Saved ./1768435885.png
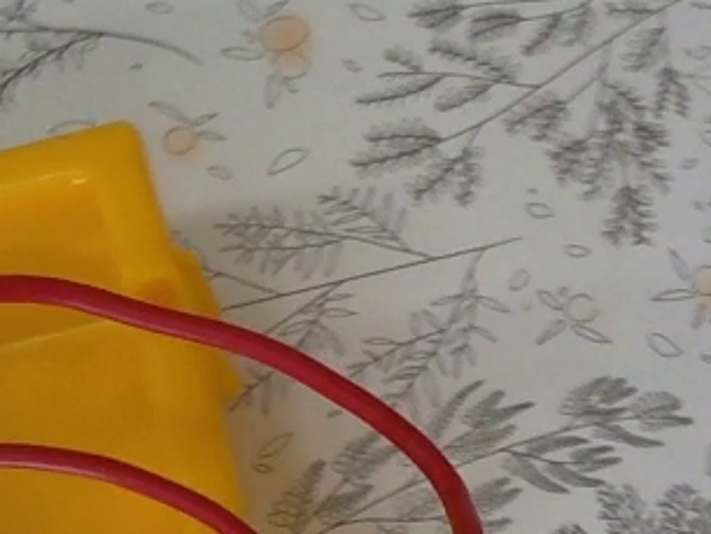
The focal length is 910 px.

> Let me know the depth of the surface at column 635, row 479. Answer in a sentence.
It's 222 millimeters away.
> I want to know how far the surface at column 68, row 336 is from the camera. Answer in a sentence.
The surface at column 68, row 336 sits about 230 millimeters away.
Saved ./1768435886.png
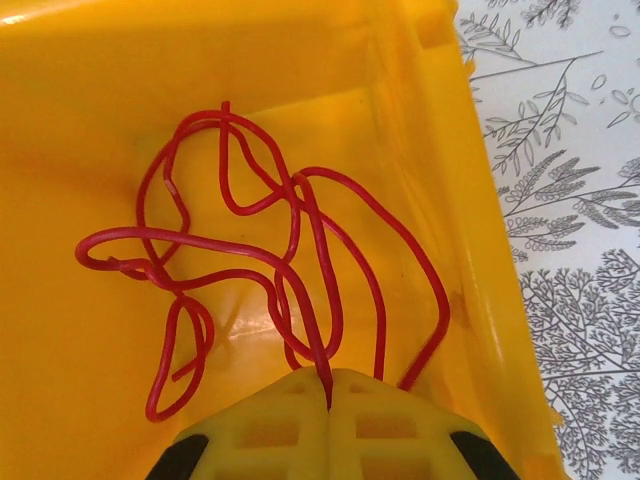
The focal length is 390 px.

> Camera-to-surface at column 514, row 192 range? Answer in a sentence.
It's about 149 millimeters away.
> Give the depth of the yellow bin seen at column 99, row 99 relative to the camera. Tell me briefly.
Approximately 116 millimeters.
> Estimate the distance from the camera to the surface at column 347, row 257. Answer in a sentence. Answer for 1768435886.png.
The camera is 151 millimeters from the surface at column 347, row 257.
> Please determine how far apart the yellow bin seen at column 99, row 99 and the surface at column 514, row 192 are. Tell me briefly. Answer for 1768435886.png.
Roughly 147 millimeters in a straight line.
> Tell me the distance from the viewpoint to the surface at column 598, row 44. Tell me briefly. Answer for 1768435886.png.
About 148 millimeters from the camera.
